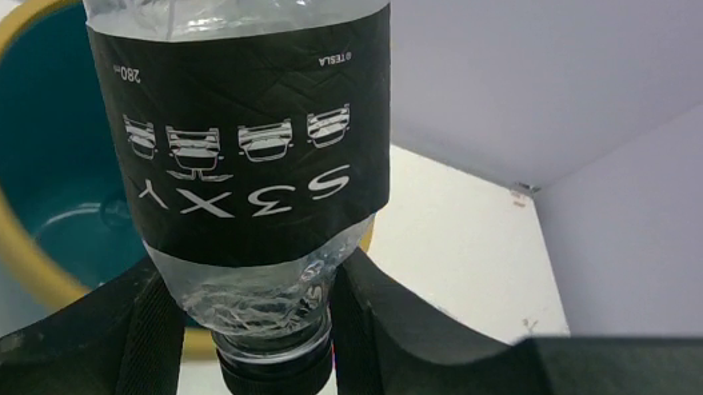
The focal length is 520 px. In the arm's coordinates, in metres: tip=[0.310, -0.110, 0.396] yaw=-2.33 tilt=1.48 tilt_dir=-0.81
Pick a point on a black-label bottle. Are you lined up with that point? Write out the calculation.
Black-label bottle: at (236, 123)
Where the gripper would land if it went straight down: (256, 266)
Offset right in the image ~ -0.034 m
Offset up in the image ~ -0.012 m, ignoring height (the point only appears above the landing spot because of the viewpoint)
Image right, in the arm's axes = (cos(yaw), sin(yaw)) = (cos(-2.33), sin(-2.33)) = (-0.688, -0.725)
Image up, in the arm's axes = (-sin(yaw), cos(yaw)) = (0.725, -0.688)
Move = offset right * image right + offset up * image up = -0.034 * (-0.688, -0.725) + (-0.012) * (0.725, -0.688) = (0.015, 0.033) m
Target = tip + move = (0.310, -0.110) + (0.015, 0.033) = (0.325, -0.077) m
Distance to move = sqrt(0.015**2 + 0.033**2) = 0.036 m
Lined up (within 0.02 m)? 0.036 >= 0.02, so no
